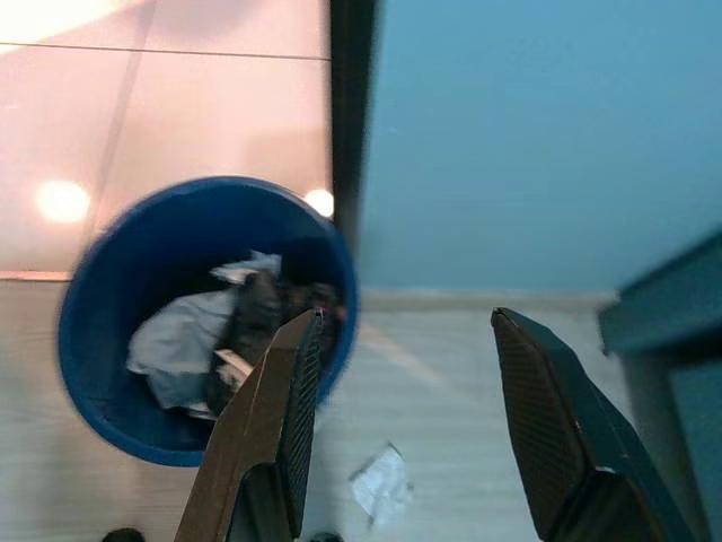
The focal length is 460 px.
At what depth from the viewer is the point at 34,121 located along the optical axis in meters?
0.847

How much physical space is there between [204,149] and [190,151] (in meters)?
0.027

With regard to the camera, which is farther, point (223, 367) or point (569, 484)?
point (223, 367)

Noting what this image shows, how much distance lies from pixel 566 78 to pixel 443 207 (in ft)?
0.594

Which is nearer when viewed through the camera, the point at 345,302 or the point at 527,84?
the point at 527,84

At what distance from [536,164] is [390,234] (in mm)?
178

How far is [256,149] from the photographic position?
84.1cm

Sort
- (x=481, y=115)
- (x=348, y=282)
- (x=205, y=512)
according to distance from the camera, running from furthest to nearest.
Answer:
(x=348, y=282), (x=481, y=115), (x=205, y=512)

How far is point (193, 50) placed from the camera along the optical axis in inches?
36.40

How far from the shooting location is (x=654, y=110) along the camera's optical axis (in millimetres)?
335

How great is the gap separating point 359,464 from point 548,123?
19.89 inches

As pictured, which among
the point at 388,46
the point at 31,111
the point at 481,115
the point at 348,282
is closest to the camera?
the point at 388,46

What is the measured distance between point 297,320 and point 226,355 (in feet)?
1.422

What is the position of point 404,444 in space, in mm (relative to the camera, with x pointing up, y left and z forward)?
(-256, -59, 651)

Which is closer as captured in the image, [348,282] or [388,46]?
[388,46]

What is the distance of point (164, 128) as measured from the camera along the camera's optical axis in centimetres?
85.4

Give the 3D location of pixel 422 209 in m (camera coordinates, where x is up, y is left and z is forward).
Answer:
(0.056, -0.061, 0.468)

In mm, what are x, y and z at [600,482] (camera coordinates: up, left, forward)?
(-32, -34, 66)

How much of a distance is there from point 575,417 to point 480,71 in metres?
0.276

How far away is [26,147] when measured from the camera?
32.57 inches

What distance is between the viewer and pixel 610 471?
0.065m

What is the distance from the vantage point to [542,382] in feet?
0.268

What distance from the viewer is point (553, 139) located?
1.197 feet
